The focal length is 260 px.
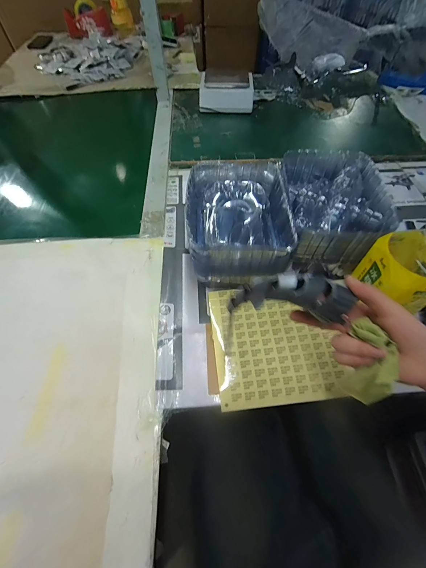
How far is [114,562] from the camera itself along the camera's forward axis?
0.927ft

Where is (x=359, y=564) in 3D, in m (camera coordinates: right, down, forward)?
(0.188, 0.360, 0.329)

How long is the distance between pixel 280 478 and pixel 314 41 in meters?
1.548

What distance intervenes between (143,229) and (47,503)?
18.04 inches

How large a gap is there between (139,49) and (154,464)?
1.375m

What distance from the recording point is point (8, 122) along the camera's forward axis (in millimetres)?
869

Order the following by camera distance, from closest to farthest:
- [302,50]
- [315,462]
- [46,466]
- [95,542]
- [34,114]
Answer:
[95,542] < [46,466] < [315,462] < [34,114] < [302,50]

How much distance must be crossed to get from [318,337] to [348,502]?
0.252 meters

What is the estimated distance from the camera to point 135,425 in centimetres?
35.3

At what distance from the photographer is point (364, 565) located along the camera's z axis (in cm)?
32.8

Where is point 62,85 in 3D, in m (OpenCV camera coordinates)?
(-0.521, -0.685, 0.889)

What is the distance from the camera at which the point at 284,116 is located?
32.08 inches

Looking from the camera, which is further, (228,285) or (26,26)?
(26,26)

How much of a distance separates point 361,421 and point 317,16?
157.7 cm

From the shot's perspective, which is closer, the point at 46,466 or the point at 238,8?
the point at 46,466

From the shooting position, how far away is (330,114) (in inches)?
32.97

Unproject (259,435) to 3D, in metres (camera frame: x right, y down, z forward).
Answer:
(0.089, 0.287, 0.489)

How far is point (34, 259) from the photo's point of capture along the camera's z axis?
49.9 cm

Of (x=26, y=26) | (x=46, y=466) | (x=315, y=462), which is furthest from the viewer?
(x=26, y=26)

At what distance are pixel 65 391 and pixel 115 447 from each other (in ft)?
0.374

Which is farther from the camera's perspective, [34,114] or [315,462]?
[34,114]

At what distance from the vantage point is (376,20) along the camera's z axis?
127.2 cm

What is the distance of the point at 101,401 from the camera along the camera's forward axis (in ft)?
1.222
